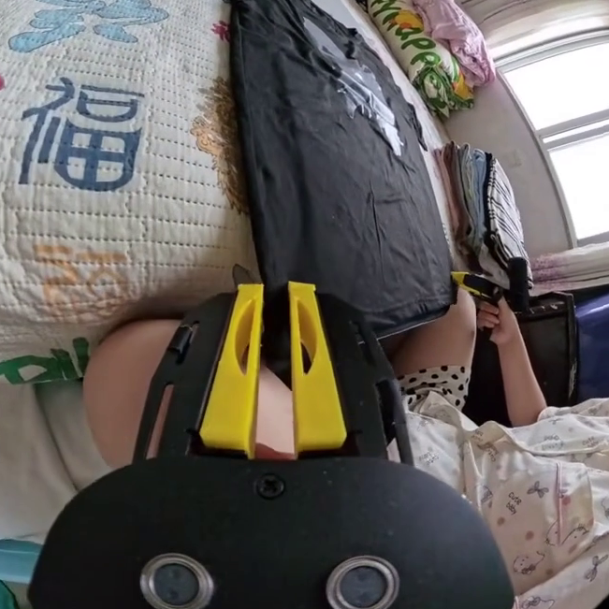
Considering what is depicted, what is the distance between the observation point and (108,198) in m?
0.130

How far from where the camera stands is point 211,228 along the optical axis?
0.186 m

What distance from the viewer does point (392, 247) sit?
1.219ft

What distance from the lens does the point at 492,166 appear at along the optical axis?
2.578 ft

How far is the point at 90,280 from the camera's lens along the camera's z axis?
5.36 inches

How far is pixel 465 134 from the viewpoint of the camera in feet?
4.855

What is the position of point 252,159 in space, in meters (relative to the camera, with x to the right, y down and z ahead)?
(-0.043, -0.125, 0.202)

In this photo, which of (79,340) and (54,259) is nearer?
(54,259)

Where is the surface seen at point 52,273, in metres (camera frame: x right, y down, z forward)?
(-0.157, -0.016, 0.116)

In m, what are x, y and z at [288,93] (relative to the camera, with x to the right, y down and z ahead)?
(-0.013, -0.255, 0.254)

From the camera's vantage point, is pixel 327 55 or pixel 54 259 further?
pixel 327 55

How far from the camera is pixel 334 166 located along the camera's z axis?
295 millimetres

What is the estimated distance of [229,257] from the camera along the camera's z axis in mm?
206

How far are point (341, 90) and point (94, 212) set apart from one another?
16.76 inches

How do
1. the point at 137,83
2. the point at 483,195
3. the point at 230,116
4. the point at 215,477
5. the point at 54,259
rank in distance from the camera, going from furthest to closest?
the point at 483,195
the point at 230,116
the point at 137,83
the point at 54,259
the point at 215,477

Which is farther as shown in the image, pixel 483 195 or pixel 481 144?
pixel 481 144

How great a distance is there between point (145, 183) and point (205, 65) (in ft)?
0.586

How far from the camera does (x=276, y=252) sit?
0.694 feet

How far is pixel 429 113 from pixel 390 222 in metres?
1.620

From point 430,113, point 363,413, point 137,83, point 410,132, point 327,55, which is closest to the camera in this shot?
point 363,413

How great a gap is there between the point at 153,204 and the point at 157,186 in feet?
0.044

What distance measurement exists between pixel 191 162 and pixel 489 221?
92.1cm

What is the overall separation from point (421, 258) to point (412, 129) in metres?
0.453
